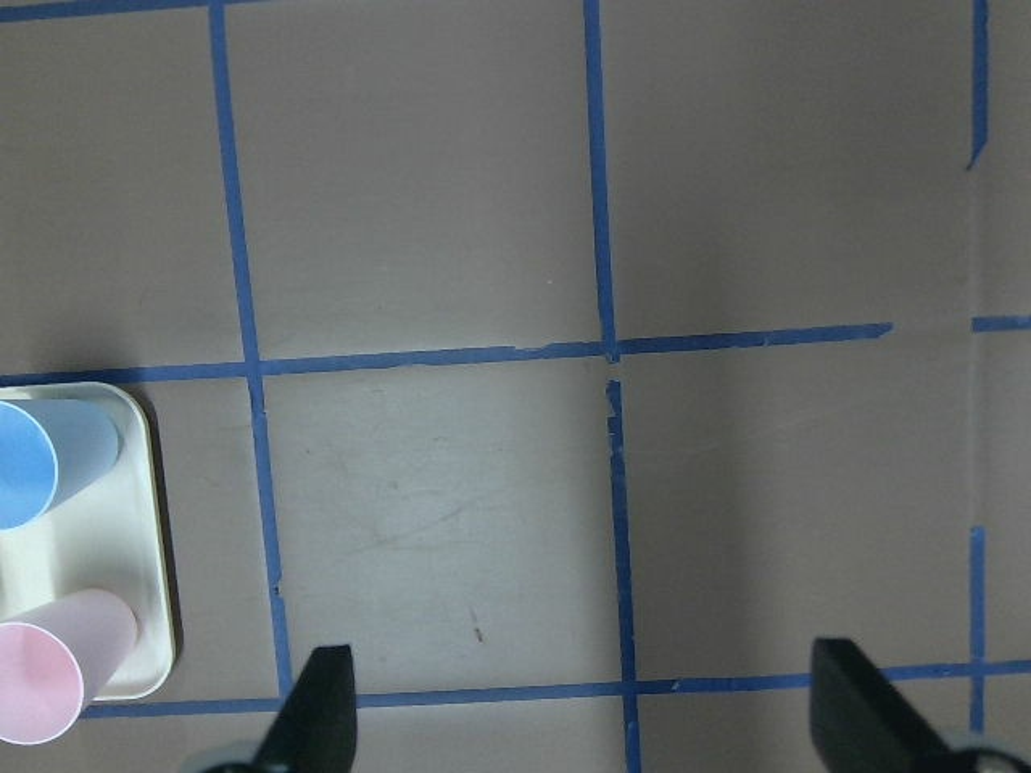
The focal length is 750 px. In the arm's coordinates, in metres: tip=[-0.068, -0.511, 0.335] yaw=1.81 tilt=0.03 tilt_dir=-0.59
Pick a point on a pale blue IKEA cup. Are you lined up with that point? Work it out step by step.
Pale blue IKEA cup: at (58, 443)
Going straight down, the gripper lands at: (548, 411)
Offset right in the picture ≈ -0.286 m
Offset up in the picture ≈ -0.004 m
Picture right, in the arm's axes = (cos(yaw), sin(yaw)) = (cos(1.81), sin(1.81)) = (-0.237, 0.972)
Picture up, in the arm's axes = (-sin(yaw), cos(yaw)) = (-0.972, -0.237)
Move = offset right × picture right + offset up × picture up = -0.286 × (-0.237, 0.972) + (-0.004) × (-0.972, -0.237) = (0.072, -0.277) m
New position = tip + move = (-0.068, -0.511) + (0.072, -0.277) = (0.004, -0.788) m
Distance to move = √(0.072² + (-0.277)²) = 0.286 m
Lined up (within 0.02 m)? 0.286 ≥ 0.02, so no
